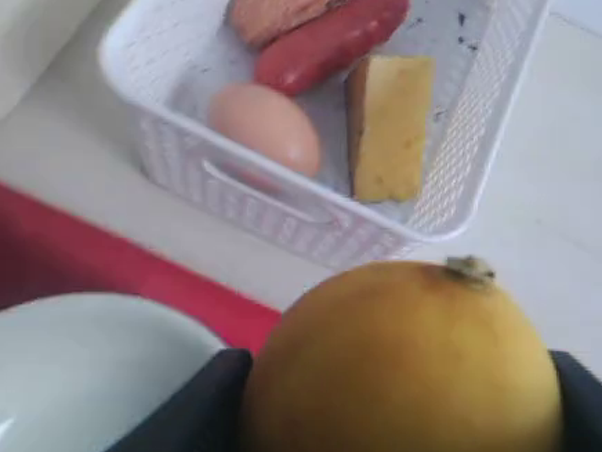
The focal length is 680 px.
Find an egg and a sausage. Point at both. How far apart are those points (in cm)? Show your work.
Egg: at (265, 129), depth ≈ 29.3 cm
Sausage: at (330, 40), depth ≈ 33.2 cm
Difference in the image plane ≈ 5.4 cm
Depth difference = 33.2 - 29.3 = 3.9 cm
Straight-line distance = sqrt(difference in the image plane^2 + depth difference^2) = sqrt(5.4^2 + 3.9^2) = 6.7 cm
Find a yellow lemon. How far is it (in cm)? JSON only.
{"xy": [405, 411], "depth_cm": 8.7}
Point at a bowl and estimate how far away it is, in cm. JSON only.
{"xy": [47, 390], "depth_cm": 25.5}
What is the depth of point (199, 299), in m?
0.29
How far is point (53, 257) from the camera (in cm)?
28.6
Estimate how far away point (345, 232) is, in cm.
26.6
